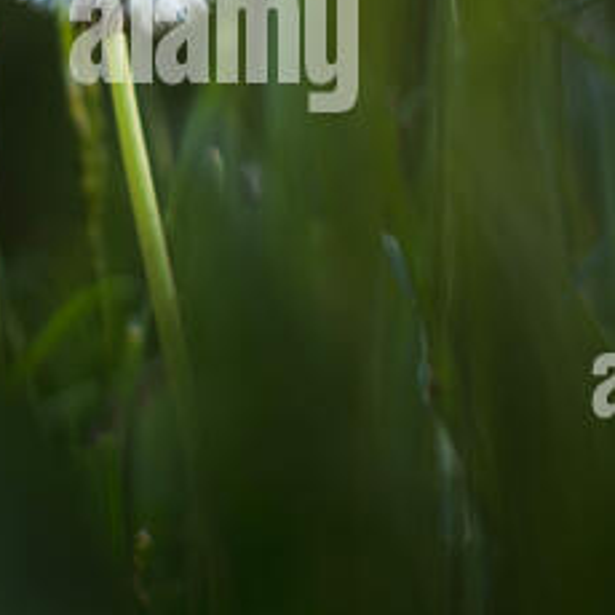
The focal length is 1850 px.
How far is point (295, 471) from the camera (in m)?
0.240
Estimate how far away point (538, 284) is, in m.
0.251
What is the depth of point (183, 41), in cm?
39.0
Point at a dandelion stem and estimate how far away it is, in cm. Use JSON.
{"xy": [148, 223], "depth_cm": 29.5}
